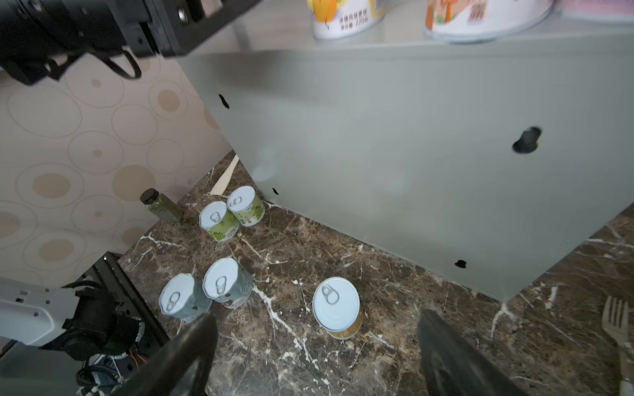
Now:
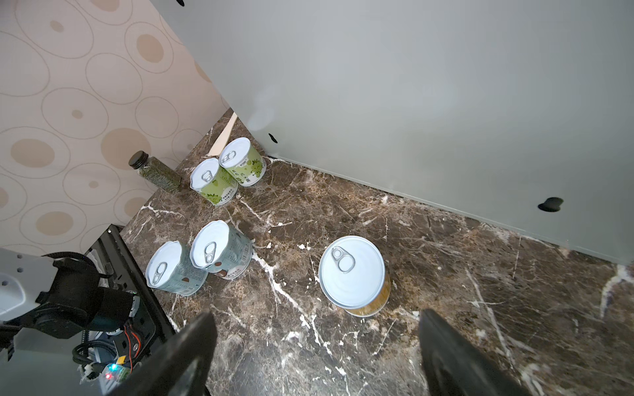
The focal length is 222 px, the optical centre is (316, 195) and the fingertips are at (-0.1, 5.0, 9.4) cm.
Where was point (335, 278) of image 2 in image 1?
[324, 309]
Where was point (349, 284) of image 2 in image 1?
[334, 313]
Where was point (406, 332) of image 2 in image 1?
[373, 350]
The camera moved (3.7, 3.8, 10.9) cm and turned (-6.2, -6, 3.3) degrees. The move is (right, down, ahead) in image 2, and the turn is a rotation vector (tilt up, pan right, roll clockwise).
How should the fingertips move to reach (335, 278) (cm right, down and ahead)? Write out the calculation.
In image 1: (324, 309)
Lens distortion: small
With the camera's turn undone = (324, 309) rotated by (6.2, 6, -3.3) degrees = (352, 280)
Parallax in x = 352 - 335 = 17 px
Pixels from centre = 352 - 316 = 36 px
Depth = (focal length * move right - pixels from centre * move ahead) / parallax = (222 * 3.7 - 36 * 10.9) / 17 = (821.4 - 392.4) / 17 = 429 / 17 = 25.2 cm
Right of the camera ~ 2.1 cm
Down from the camera ~ 8.8 cm
From the fingertips = (right, down, depth) - fingertips = (2.1, 8.8, 25.2) - (-0.1, 5.0, 9.4) = (2.2, 3.8, 15.8) cm
Between the fingers? no
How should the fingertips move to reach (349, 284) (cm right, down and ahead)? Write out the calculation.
In image 1: (334, 313)
Lens distortion: small
With the camera's turn undone = (334, 313) rotated by (6.2, 6, -3.3) degrees = (362, 283)
Parallax in x = 362 - 349 = 13 px
Pixels from centre = 362 - 316 = 46 px
Depth = (focal length * move right - pixels from centre * move ahead) / parallax = (222 * 3.7 - 46 * 10.9) / 13 = (821.4 - 501.4) / 13 = 320 / 13 = 24.6 cm
Right of the camera ~ 3.6 cm
Down from the camera ~ 9.2 cm
From the fingertips = (right, down, depth) - fingertips = (3.6, 9.2, 24.6) - (-0.1, 5.0, 9.4) = (3.7, 4.2, 15.2) cm
Between the fingers? no
